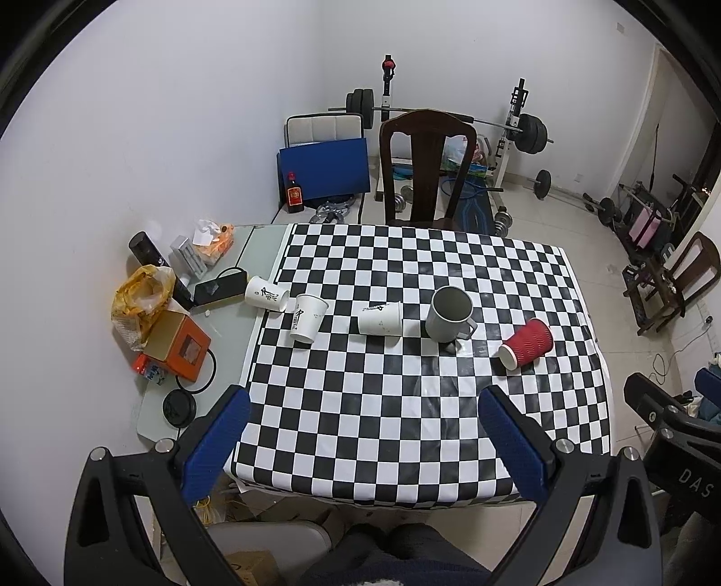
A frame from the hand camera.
can see the checkered tablecloth - true
farther one between the surface at x=287, y=272 and the orange box - the surface at x=287, y=272
the dark wooden chair at x=426, y=171 camera range - 1.107 m
the red ribbed paper cup depth - 0.510 m
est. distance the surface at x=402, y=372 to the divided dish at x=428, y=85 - no divided dish visible
